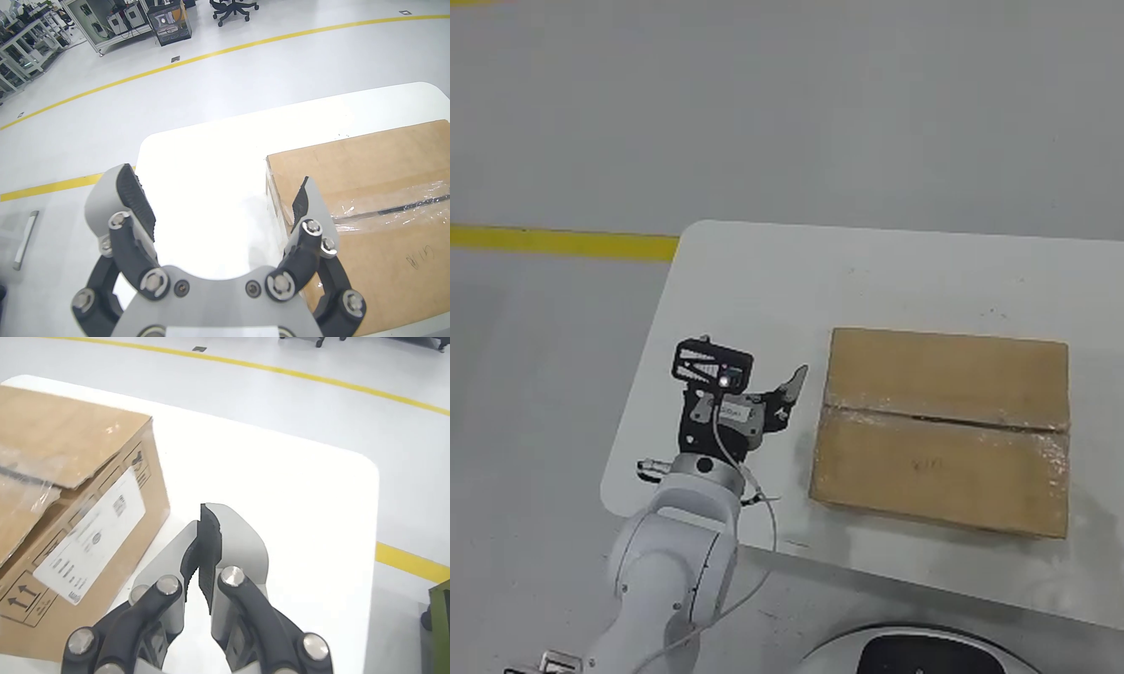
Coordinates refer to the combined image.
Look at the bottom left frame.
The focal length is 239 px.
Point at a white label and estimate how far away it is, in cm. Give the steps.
Location: (90, 539)
Opposite edges: (53, 590), (140, 493)
Apparent span = sqrt((140 - 53)^2 + (590 - 493)^2) = 130 px
Actual span: about 12.9 cm
Distance from the camera = focal length * actual span / apparent span = 239 * 12.9 / 130 = 23.7 cm
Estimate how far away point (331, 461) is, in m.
0.443
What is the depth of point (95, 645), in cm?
7.2
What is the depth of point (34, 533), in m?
0.175
